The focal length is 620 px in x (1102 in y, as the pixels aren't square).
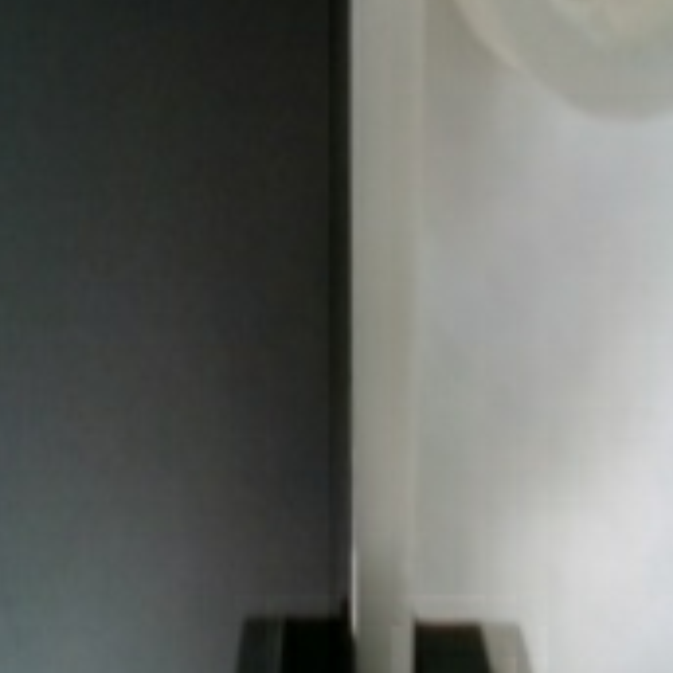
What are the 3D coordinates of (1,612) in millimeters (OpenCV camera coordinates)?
(-58, 27, 108)

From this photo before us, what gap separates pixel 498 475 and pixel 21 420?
0.269 feet

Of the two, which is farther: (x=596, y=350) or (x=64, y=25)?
(x=596, y=350)

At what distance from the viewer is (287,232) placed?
0.308 ft

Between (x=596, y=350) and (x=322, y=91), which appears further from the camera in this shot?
(x=596, y=350)

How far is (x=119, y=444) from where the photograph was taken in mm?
101

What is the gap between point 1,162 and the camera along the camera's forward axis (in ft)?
0.31

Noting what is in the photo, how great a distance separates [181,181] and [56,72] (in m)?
0.02

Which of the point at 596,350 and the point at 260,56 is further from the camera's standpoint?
the point at 596,350

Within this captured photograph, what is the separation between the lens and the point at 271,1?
8.8cm

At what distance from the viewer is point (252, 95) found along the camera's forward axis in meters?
0.09

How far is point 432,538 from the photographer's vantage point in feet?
0.37

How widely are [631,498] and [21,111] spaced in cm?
10.9

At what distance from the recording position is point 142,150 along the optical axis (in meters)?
0.09

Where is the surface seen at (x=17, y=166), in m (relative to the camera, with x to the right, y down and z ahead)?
(-0.048, -0.014, 0.093)

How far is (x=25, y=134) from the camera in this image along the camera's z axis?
0.304ft

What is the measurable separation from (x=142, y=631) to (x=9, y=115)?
2.05 inches

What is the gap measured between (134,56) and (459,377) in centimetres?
6.1

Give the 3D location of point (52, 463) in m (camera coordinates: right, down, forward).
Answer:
(-0.047, 0.012, 0.102)

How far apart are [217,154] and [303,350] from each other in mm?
21

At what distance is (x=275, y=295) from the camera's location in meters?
0.10
